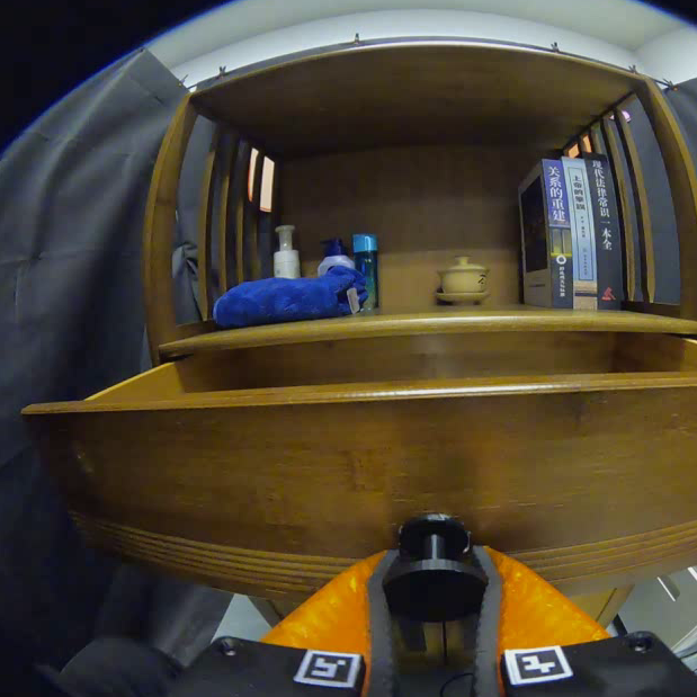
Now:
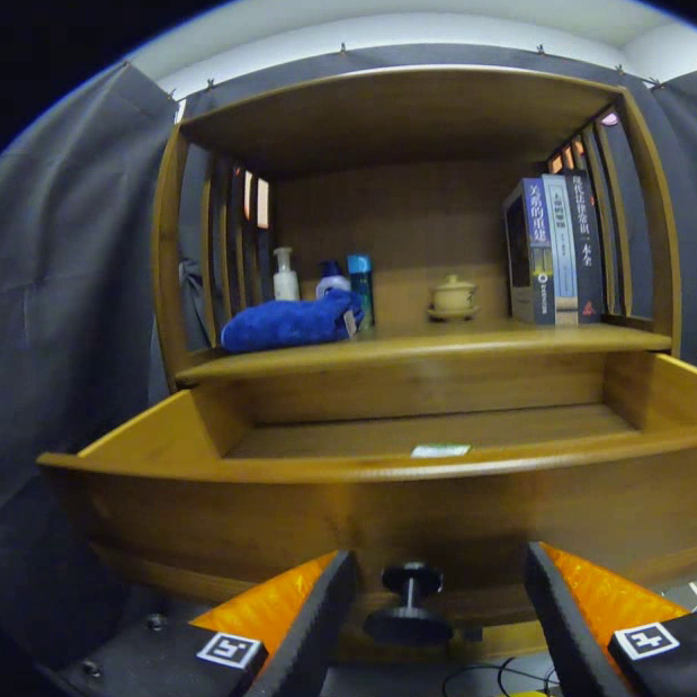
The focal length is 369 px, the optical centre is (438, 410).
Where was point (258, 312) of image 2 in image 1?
[255, 286]
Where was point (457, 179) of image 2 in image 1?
[470, 163]
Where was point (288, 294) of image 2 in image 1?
[288, 272]
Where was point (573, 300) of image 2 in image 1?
[593, 284]
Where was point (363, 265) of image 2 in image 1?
[368, 244]
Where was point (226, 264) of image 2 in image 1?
[225, 240]
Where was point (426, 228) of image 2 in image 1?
[436, 210]
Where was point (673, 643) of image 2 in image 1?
on the gripper
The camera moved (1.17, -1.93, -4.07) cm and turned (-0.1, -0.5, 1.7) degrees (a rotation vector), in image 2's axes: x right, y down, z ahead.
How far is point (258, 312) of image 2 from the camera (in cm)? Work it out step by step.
In image 1: (255, 286)
Lens distortion: too large to triangulate
Depth ≈ 44.0 cm
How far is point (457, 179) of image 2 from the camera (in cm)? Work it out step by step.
In image 1: (470, 163)
Lens distortion: too large to triangulate
Depth ≈ 56.7 cm
